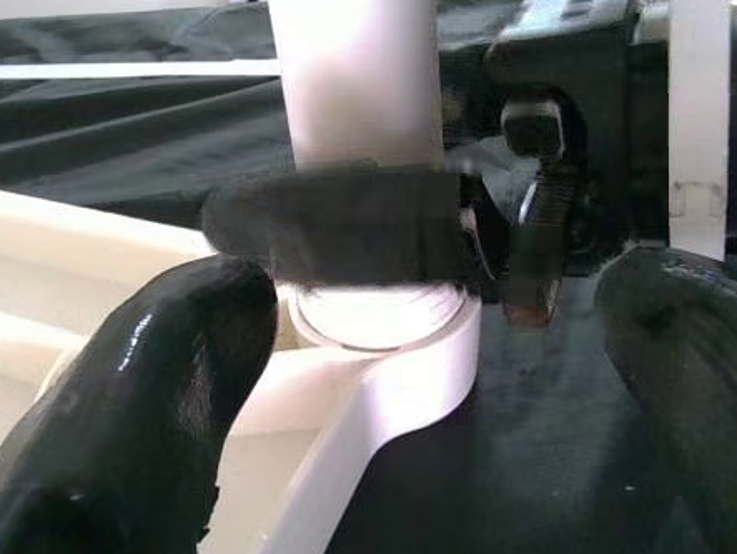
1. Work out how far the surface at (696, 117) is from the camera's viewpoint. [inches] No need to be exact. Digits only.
4
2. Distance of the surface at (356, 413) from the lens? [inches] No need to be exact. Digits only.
8
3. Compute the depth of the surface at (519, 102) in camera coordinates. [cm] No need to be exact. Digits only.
13
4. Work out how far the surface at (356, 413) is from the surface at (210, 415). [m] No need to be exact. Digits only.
0.13
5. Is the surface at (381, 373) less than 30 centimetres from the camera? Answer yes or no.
yes
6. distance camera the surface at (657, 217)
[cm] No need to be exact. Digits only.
13
